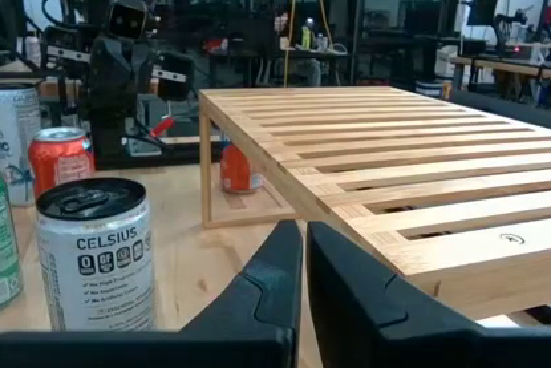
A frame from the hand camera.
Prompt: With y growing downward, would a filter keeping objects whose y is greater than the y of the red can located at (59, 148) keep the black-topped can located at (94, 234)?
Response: yes

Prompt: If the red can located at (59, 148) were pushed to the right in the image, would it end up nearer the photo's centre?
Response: yes

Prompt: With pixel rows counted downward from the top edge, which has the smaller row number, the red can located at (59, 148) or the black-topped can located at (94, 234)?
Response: the red can

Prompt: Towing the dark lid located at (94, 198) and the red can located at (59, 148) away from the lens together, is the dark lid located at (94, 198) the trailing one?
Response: yes

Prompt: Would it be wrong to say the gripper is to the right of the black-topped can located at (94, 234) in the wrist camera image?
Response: no

